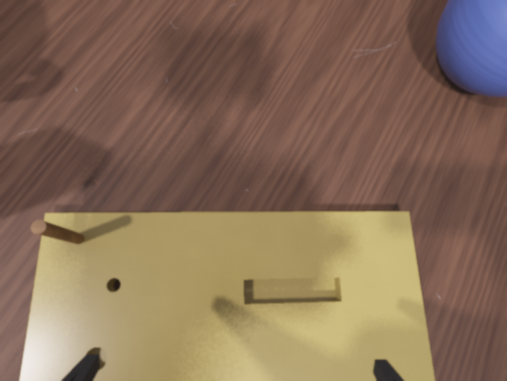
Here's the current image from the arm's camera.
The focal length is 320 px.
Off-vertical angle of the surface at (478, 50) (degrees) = 11
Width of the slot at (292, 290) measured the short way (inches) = 0.4
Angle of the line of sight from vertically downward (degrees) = 16
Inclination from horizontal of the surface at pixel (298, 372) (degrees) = 0
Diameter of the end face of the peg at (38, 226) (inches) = 0.2
